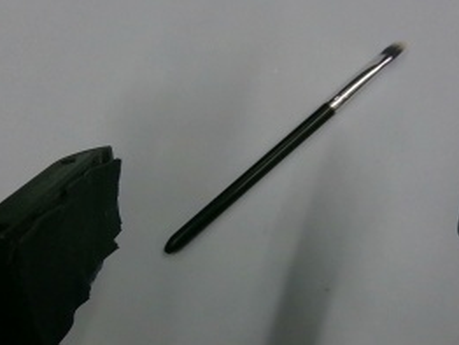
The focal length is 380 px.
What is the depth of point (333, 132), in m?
0.19
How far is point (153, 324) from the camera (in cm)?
16.7
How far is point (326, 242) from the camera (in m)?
0.17
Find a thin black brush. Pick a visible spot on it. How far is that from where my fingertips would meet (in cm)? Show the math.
Where the fingertips would meet: at (286, 177), depth ≈ 11.4 cm
Thin black brush: at (281, 146), depth ≈ 18.5 cm
Forward = object depth - fingertip depth = 18.5 - 11.4 = 7.1 cm
Right of the fingertips ≈ 0.3 cm
Down from the fingertips ≈ -1.1 cm
Total distance = sqrt(forward^2 + right^2 + down^2) = sqrt(7.1^2 + 0.3^2 + (-1.1)^2) = 7.2 cm
